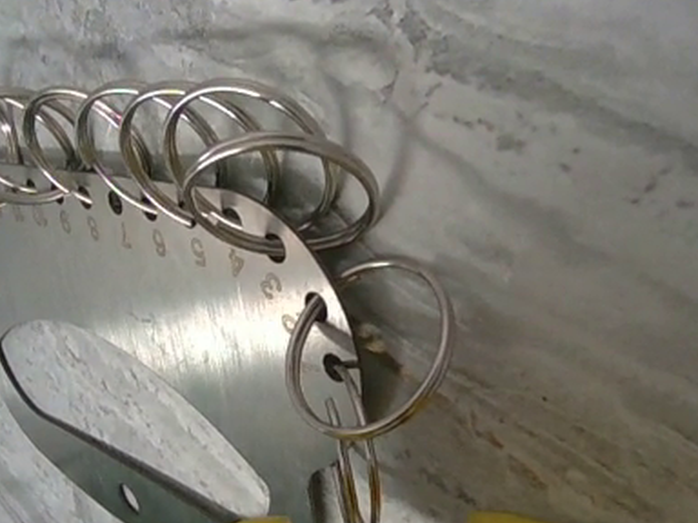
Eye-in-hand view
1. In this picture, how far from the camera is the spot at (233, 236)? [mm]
98 millimeters
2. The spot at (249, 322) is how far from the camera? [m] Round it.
0.10 meters
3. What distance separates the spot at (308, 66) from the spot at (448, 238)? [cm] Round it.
3 centimeters
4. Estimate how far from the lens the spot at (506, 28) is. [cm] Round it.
7 centimeters
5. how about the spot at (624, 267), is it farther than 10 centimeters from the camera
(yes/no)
no
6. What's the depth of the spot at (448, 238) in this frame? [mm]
81 millimeters
